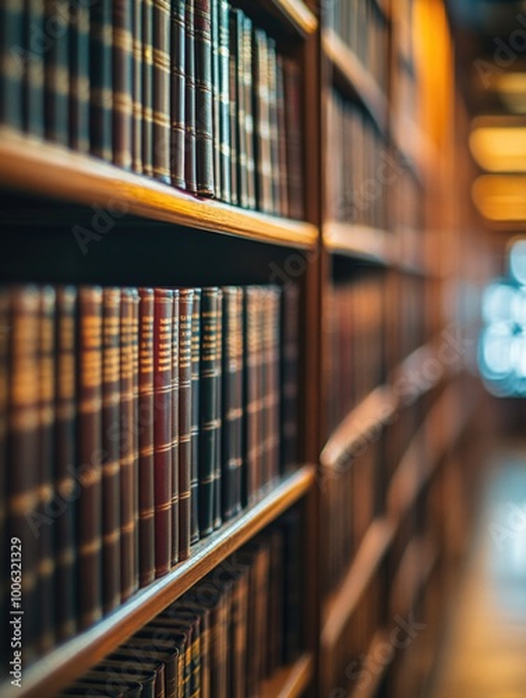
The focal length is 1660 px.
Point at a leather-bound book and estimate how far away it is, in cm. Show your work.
Pixel: (66, 462)
Opposite edges: (66, 286), (66, 638)
Size in the image = 638 - 286 = 352 px
Real size: about 24.7 cm
Distance = focal length * real size / size in the image = 1660 * 24.7 / 352 = 116.5 cm
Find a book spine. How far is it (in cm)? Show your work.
Pixel: (45, 468)
Opposite edges: (42, 652), (48, 286)
Size in the image = sqrt((48 - 42)^2 + (652 - 286)^2) = 366 px
Real size: about 25.3 cm
Distance = focal length * real size / size in the image = 1660 * 25.3 / 366 = 114.7 cm
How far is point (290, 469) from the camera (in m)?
1.66
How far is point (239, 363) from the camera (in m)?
1.47
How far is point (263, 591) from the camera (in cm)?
157.7
